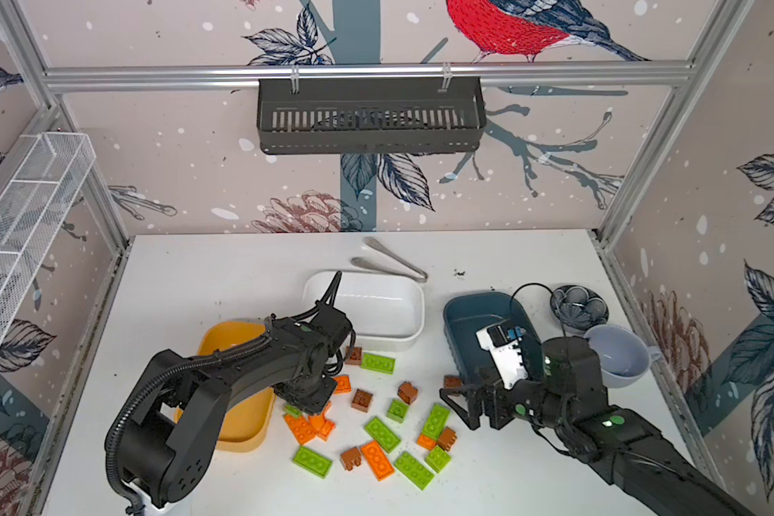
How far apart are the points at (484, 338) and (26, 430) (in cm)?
81.9
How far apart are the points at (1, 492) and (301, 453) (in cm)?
50.2
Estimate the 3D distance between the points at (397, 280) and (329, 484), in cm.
43.7
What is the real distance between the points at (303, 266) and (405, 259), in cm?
24.2
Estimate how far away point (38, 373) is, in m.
0.961
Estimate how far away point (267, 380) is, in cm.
63.4
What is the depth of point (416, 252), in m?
1.218
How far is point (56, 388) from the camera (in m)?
1.023
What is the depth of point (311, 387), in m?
0.807
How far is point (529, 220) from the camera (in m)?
1.268
